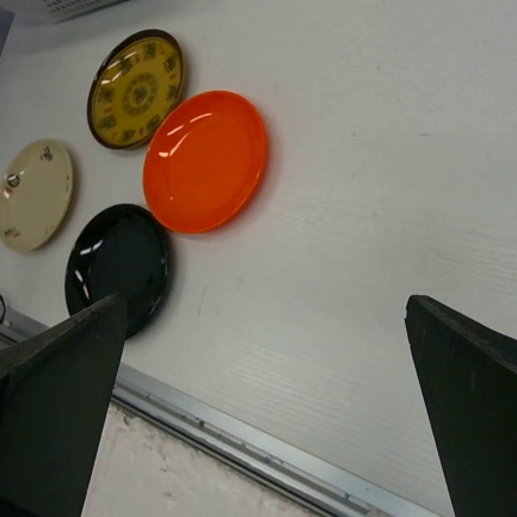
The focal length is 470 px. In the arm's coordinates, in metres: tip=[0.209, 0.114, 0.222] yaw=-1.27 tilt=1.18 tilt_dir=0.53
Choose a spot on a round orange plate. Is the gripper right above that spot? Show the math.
Round orange plate: at (207, 155)
Where the gripper would land: (421, 339)
Offset right in the image ≈ -0.192 m
Offset up in the image ≈ 0.190 m
Image right, in the arm's axes = (cos(yaw), sin(yaw)) = (cos(-1.27), sin(-1.27)) = (0.296, -0.955)
Image up, in the arm's axes = (-sin(yaw), cos(yaw)) = (0.955, 0.296)
Move = offset right × image right + offset up × image up = -0.192 × (0.296, -0.955) + 0.190 × (0.955, 0.296) = (0.125, 0.240) m
Target = tip + move = (0.209, 0.114) + (0.125, 0.240) = (0.334, 0.354) m
Length of the move = √(0.125² + 0.240²) = 0.271 m
Lined up (within 0.02 m)? 0.271 ≥ 0.02, so no
